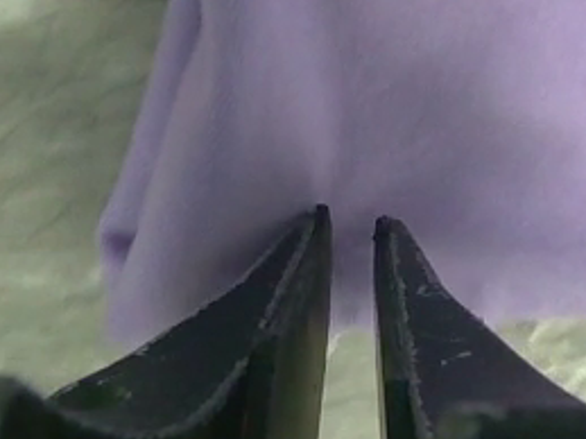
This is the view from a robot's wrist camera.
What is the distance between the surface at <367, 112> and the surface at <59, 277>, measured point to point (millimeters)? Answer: 59 millimeters
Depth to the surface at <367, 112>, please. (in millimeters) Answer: 148 millimeters
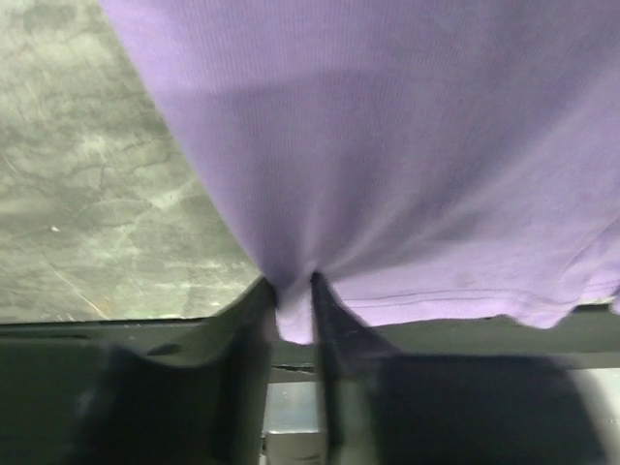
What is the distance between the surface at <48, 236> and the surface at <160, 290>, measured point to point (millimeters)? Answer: 49 millimeters
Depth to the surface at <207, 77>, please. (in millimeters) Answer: 73 millimeters
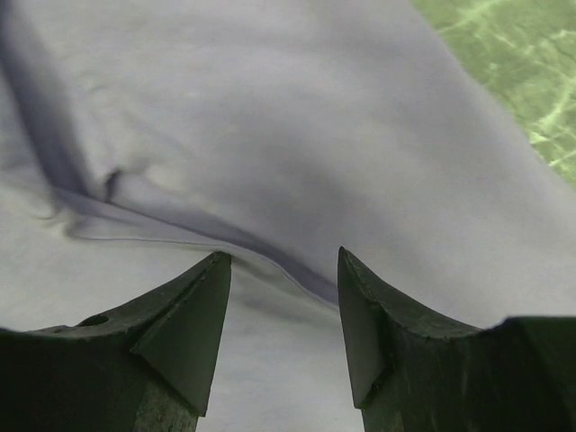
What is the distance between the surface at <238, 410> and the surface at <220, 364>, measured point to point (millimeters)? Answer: 38 millimeters
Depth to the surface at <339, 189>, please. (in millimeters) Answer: 158 millimeters
